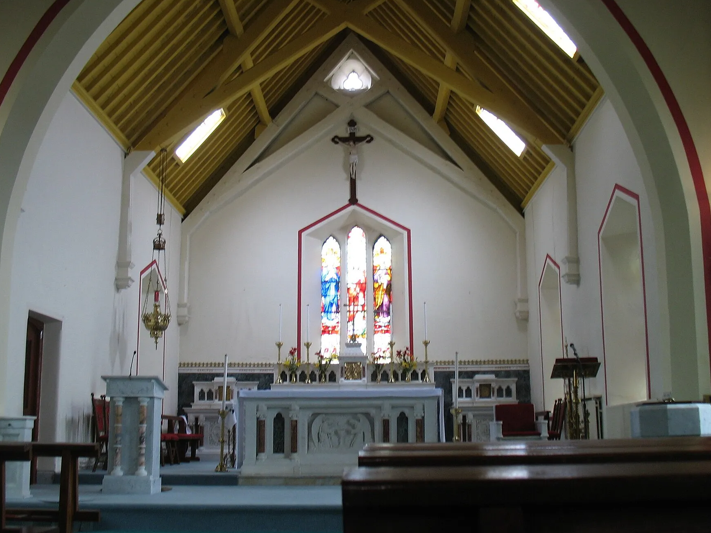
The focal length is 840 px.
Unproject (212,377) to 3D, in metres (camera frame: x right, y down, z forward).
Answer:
(-1.92, 1.49, 11.33)

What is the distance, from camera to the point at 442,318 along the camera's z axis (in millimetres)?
11463

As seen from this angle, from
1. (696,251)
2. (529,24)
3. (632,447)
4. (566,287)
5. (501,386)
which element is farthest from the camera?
(501,386)

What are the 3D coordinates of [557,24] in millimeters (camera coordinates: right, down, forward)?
(1820, -2182, 7509)

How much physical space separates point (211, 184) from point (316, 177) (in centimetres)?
150

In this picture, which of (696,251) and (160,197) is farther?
(160,197)

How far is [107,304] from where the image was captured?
8990 mm

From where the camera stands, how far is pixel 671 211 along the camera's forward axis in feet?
18.5

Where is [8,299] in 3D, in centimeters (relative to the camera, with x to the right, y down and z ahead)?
(-255, 24, 622)

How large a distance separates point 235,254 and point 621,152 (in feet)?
19.9

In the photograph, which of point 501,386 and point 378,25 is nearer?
point 378,25

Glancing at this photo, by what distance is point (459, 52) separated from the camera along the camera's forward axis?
9088mm

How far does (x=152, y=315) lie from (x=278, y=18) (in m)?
3.63

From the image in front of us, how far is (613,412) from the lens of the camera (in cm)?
674

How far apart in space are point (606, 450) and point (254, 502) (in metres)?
4.31

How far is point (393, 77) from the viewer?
1185 cm

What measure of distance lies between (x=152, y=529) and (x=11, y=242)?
240 centimetres

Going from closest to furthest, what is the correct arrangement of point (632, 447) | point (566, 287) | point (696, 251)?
point (632, 447), point (696, 251), point (566, 287)

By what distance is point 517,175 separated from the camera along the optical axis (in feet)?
35.6

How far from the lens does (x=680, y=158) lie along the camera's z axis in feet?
18.5

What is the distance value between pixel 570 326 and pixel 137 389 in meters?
4.87

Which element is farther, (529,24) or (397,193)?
(397,193)

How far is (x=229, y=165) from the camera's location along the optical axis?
1195 centimetres
